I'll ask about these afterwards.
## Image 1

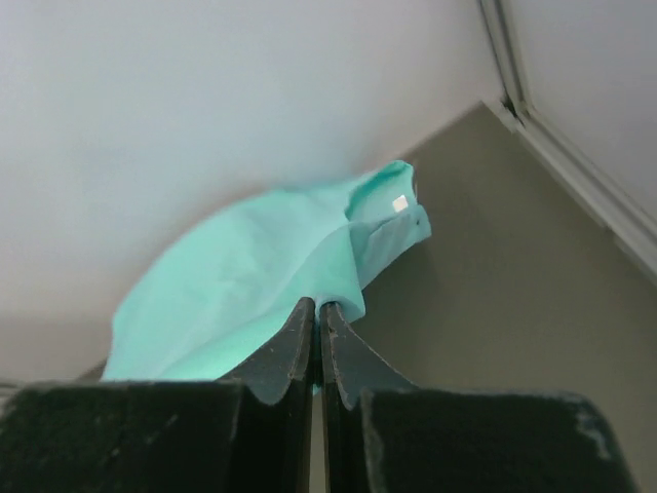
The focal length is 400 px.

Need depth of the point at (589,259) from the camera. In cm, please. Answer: 48.9 cm
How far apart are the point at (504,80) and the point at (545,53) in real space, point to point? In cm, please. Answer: 13.5 cm
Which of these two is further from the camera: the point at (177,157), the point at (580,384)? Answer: The point at (177,157)
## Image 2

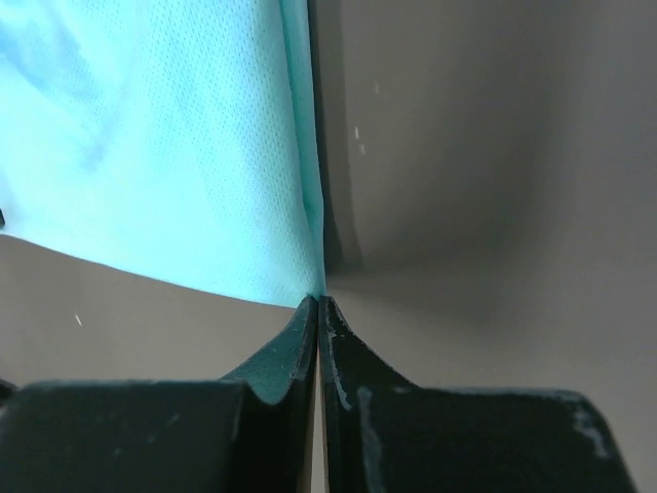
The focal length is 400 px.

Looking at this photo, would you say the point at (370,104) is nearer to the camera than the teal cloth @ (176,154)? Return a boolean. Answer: True
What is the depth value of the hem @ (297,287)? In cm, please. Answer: 15.4 cm
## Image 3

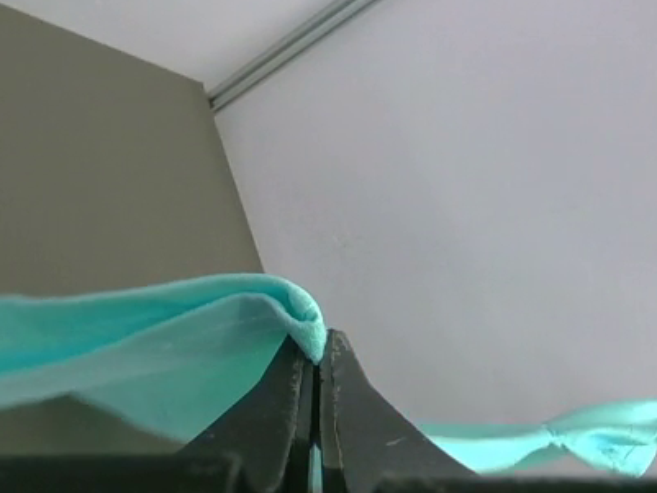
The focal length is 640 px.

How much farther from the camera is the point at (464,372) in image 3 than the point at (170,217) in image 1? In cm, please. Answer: 23.4 cm
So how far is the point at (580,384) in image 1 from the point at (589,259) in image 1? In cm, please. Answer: 15.2 cm
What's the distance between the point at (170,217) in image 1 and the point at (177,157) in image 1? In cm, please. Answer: 12.5 cm
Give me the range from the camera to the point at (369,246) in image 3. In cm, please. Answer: 99.7 cm
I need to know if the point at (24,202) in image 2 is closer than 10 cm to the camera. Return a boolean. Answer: False
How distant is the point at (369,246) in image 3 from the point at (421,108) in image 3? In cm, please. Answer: 22.2 cm
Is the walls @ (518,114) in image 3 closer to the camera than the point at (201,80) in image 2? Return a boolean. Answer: False
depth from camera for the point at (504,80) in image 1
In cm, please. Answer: 63.2 cm
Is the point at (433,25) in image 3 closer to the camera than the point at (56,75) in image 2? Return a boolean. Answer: False
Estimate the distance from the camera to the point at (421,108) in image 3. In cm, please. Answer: 96.4 cm
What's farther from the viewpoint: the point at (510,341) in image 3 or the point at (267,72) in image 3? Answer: The point at (267,72) in image 3
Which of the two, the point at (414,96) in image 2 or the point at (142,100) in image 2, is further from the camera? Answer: The point at (142,100) in image 2
